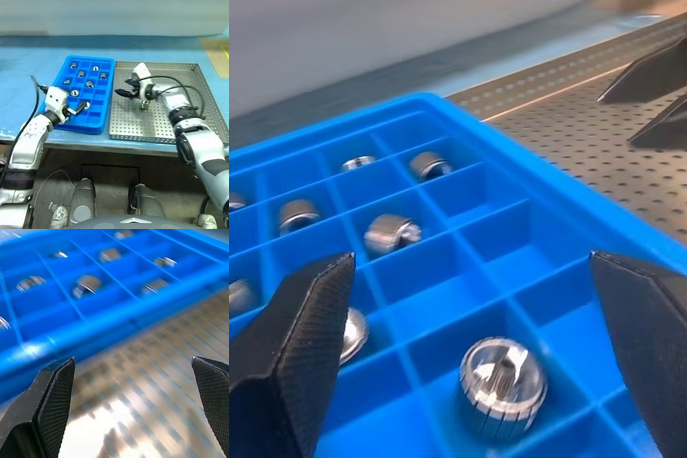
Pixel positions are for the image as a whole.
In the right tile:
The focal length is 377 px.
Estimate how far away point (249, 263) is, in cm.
22.8
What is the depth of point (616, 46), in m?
0.463
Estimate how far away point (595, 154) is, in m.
0.324
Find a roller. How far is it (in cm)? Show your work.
Location: (501, 381)
Edge pixels: (462, 389), (546, 389)
Apparent size = 546 - 462 = 84 px
Physical size ≈ 3.4 cm
Distance from the camera = focal length * physical size / apparent size = 377 * 3.4 / 84 = 15.3 cm
